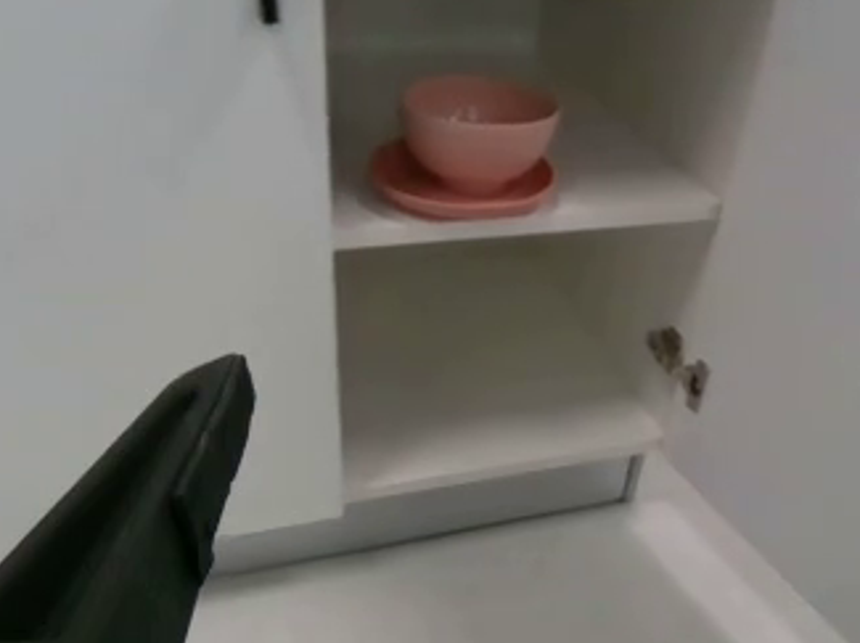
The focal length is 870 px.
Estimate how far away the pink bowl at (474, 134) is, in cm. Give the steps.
Real span ~ 12.6 cm
Opposite edges: (403, 117), (545, 152)
Span in pixels = sqrt((545 - 403)**2 + (152 - 117)**2) = 146 px
Depth = focal length * real span / span in pixels = 870 * 12.6 / 146 = 75.1 cm
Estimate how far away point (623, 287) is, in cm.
102.0
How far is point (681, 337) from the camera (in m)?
0.940
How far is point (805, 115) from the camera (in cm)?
72.1
